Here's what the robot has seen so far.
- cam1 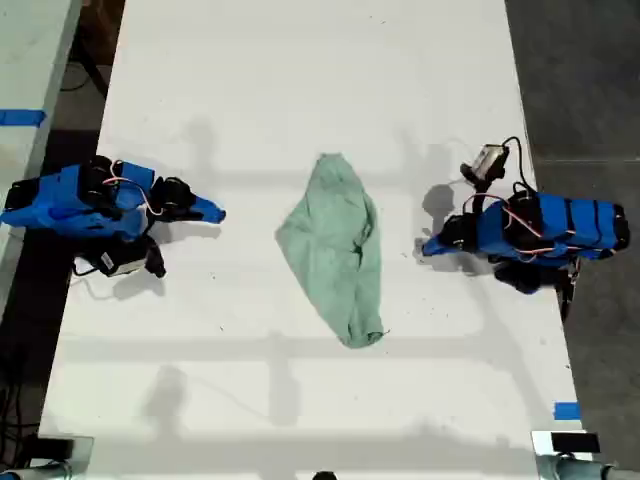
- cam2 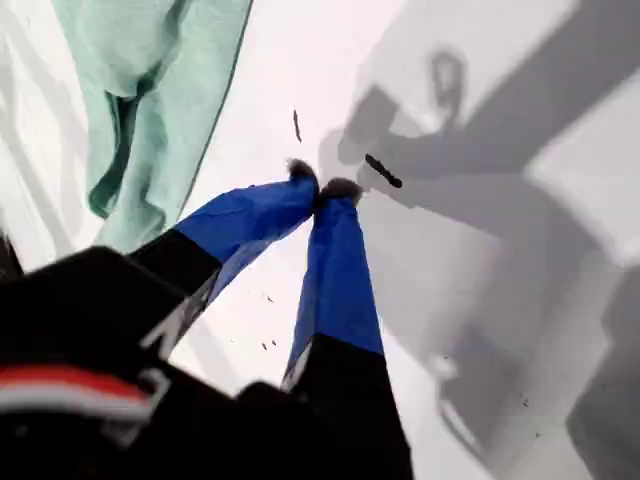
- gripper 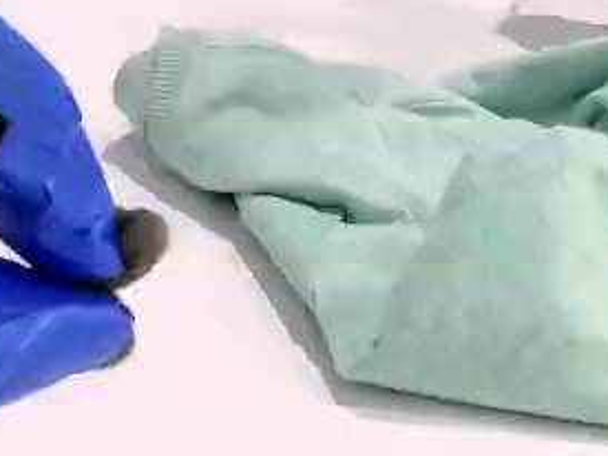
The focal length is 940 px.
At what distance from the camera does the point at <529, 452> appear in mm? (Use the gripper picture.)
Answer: 182mm
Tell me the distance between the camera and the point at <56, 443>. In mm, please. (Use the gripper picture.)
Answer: 177mm
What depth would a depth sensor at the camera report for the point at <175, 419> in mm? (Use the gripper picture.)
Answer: 186mm
